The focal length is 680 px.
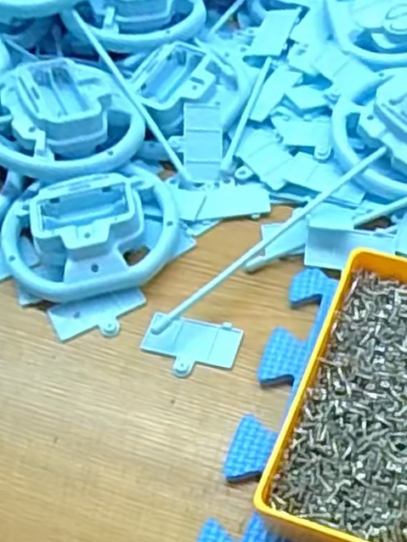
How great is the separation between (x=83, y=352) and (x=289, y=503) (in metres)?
0.159

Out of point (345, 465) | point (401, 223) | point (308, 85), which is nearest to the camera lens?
point (345, 465)

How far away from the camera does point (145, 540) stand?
306 mm

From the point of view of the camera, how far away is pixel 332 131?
1.432ft

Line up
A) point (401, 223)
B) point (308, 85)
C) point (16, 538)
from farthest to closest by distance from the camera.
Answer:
point (308, 85) > point (401, 223) > point (16, 538)

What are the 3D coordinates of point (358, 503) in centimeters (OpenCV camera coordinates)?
(6.4, 9.6, 26.7)

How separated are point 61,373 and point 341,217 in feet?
0.600

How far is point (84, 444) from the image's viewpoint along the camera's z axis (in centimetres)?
34.1

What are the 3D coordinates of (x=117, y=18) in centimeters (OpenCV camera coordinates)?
(-6.0, -17.7, 50.7)

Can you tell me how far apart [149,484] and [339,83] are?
29.1cm

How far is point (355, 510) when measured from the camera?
0.265 m

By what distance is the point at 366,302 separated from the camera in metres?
0.332

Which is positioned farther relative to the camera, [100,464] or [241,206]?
[241,206]

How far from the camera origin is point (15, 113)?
44.3 cm

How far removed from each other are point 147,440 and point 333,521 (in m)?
0.113

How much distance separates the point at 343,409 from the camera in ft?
0.973

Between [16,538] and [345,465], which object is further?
[16,538]

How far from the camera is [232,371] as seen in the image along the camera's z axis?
361 mm

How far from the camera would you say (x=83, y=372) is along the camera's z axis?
1.223ft

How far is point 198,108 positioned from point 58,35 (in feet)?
0.505

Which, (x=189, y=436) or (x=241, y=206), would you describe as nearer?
(x=189, y=436)

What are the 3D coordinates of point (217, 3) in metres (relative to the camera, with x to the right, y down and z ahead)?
(0.012, -0.219, 0.586)

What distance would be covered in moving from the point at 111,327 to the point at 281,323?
0.097 meters
